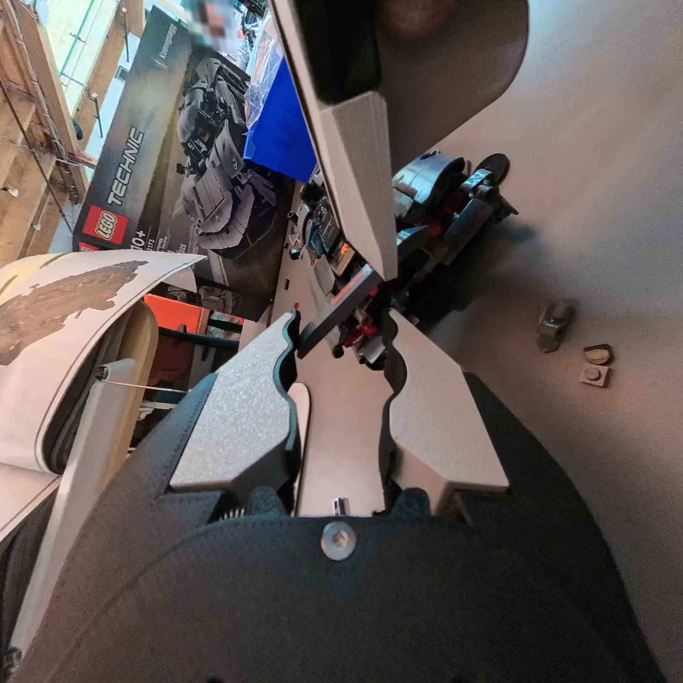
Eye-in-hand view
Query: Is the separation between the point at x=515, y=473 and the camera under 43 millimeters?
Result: no
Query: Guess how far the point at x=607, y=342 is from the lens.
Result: The point at x=607, y=342 lies at roughly 115 millimeters from the camera.
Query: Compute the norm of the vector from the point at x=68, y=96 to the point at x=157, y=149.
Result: The point at x=68, y=96 and the point at x=157, y=149 are 7092 millimeters apart.
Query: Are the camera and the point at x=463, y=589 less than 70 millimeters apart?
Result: yes
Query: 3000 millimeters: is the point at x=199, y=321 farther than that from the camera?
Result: no
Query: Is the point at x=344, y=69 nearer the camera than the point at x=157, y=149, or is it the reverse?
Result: Out of the point at x=344, y=69 and the point at x=157, y=149, closest to the camera is the point at x=344, y=69.
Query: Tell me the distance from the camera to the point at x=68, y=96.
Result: The image puts the point at x=68, y=96 at a depth of 4706 millimeters.
